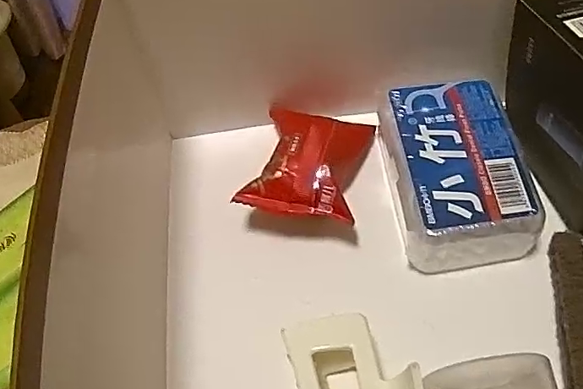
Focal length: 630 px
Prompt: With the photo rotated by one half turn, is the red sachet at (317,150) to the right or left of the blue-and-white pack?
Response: right

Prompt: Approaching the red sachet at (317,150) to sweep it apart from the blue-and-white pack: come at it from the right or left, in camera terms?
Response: right

